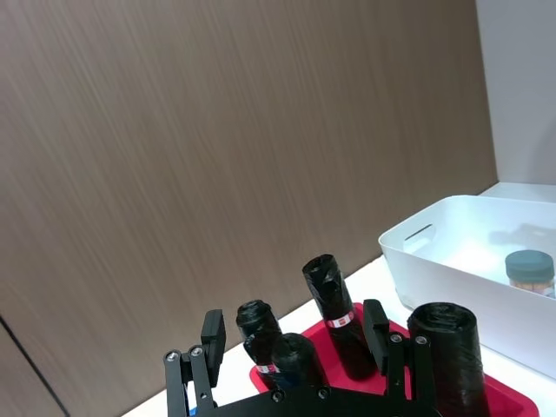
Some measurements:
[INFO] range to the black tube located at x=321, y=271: 16 inches
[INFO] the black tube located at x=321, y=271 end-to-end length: 6 inches
